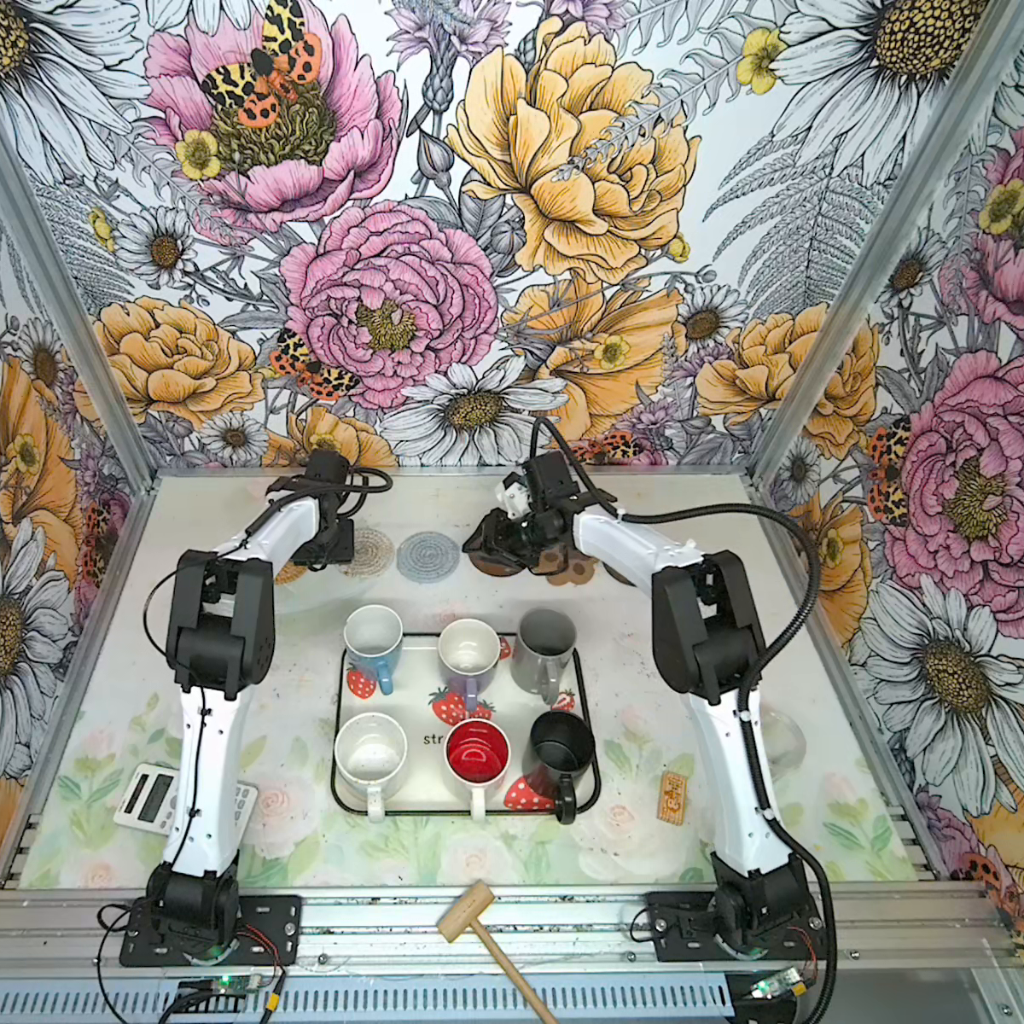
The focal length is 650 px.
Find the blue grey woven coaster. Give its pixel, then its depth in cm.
(423, 556), 110.9 cm
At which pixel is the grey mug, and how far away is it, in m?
(546, 634), 0.908 m
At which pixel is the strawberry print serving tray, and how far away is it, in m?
(433, 722), 0.925 m
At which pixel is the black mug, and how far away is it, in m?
(563, 742), 0.880 m
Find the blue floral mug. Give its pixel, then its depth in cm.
(372, 633), 94.2 cm
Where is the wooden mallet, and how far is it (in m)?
(479, 898), 0.759 m
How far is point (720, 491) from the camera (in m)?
1.236
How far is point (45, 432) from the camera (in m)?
0.975
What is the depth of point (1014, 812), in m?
0.748
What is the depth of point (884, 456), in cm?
95.6
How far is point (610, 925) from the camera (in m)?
0.775
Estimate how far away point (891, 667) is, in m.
0.948
